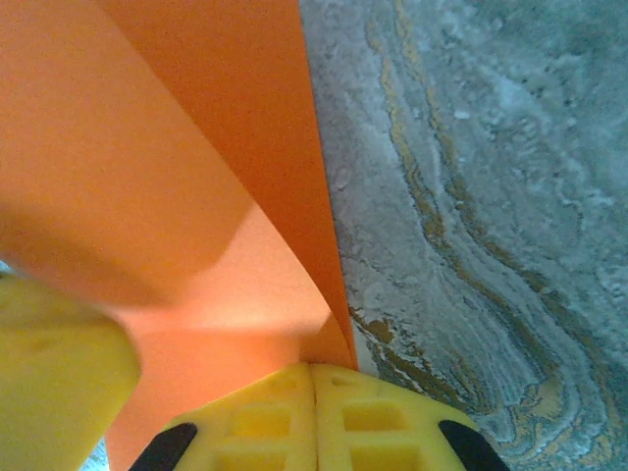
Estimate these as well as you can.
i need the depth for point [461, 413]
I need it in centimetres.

7

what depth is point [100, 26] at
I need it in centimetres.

6

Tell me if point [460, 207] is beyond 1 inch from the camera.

Yes.

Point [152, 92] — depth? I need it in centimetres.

7

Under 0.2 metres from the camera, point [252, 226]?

Yes.

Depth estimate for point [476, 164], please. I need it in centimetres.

6

